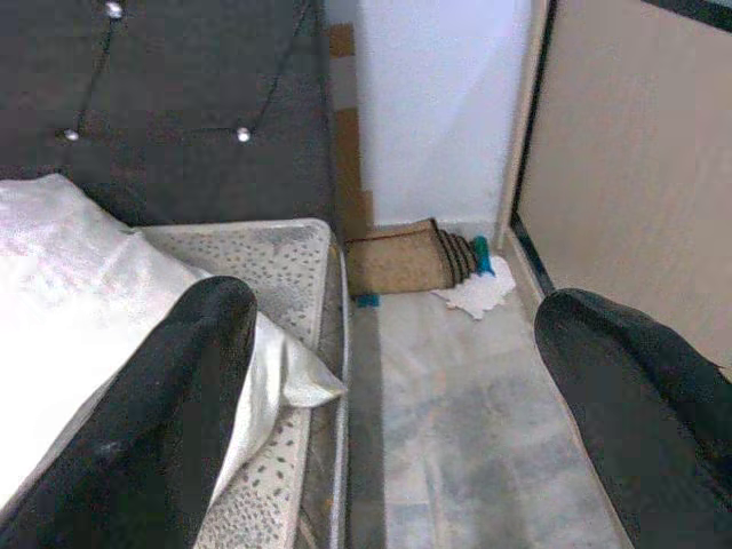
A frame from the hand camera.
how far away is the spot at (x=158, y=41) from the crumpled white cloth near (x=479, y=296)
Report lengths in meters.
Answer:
approx. 0.892 metres
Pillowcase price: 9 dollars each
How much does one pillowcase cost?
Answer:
One pillowcase costs 9 dollars.
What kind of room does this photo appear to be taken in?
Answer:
It appears to be a bedroom, looking into the corner beside a bed.
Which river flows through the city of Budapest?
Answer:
The Danube flows through Budapest.
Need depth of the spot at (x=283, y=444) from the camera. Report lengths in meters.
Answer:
approx. 0.520 metres
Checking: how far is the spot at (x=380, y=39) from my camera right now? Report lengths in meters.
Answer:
approx. 1.044 metres
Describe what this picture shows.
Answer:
Between two dark gripper fingers, a bed with a spotted mattress, a white pillow and a dark headboard stands next to a narrow strip of floor, with a brown rolled item lying in the corner and a beige panel on the right.
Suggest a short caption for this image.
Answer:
Narrow gap beside a bed
